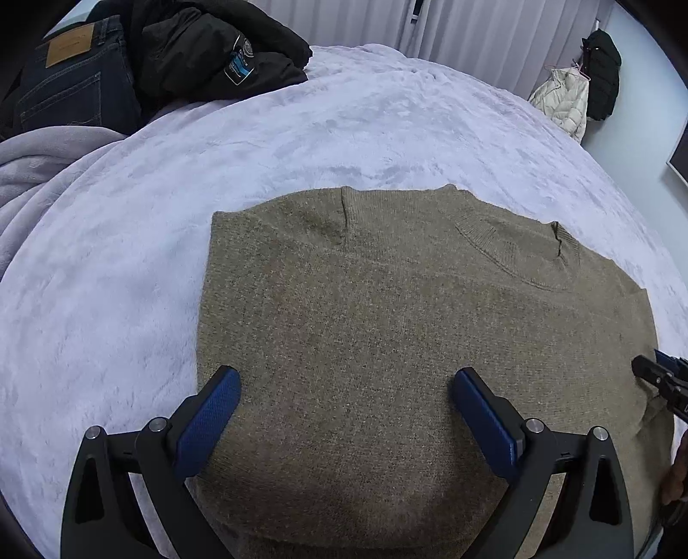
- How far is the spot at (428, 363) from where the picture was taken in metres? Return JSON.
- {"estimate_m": 0.114}
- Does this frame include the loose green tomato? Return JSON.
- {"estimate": false}
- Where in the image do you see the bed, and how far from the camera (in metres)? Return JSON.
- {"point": [301, 129], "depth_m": 0.253}
